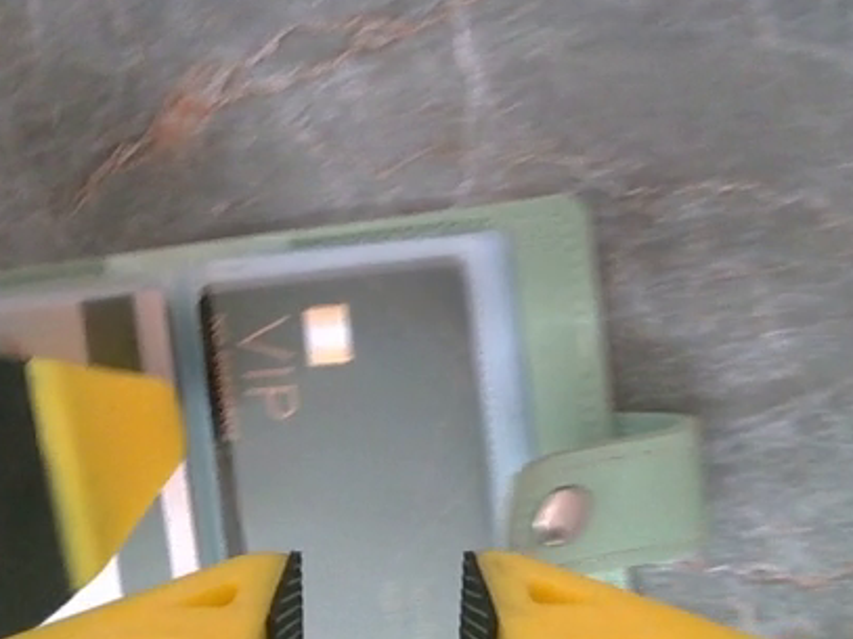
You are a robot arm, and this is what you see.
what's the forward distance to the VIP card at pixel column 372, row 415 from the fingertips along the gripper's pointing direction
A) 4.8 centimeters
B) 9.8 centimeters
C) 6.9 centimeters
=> C) 6.9 centimeters
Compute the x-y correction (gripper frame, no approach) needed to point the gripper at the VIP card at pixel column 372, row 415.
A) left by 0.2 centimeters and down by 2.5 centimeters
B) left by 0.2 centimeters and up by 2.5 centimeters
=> A) left by 0.2 centimeters and down by 2.5 centimeters
